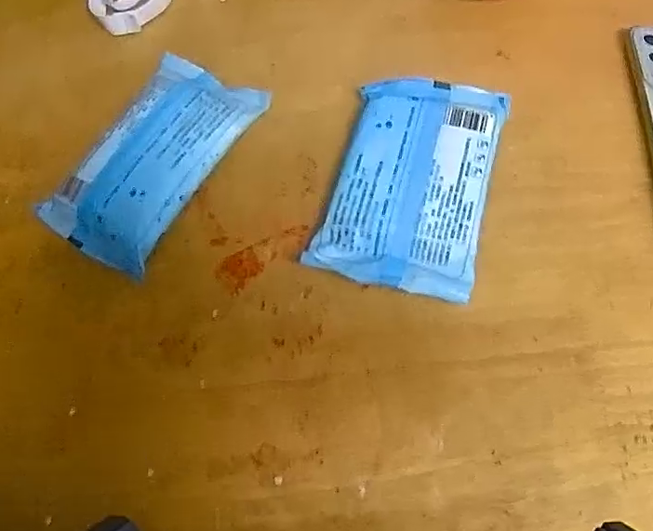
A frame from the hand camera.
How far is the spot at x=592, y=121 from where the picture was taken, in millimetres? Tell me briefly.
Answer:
I'd say 357 mm.
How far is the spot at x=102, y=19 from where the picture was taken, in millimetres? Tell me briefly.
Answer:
I'd say 421 mm.
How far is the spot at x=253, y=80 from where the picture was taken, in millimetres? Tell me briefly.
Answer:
I'd say 395 mm.
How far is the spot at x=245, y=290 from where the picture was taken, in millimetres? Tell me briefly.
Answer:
I'd say 337 mm.
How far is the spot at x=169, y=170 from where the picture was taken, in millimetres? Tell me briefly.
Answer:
I'd say 347 mm.
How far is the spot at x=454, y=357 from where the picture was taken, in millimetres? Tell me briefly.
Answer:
I'd say 310 mm.
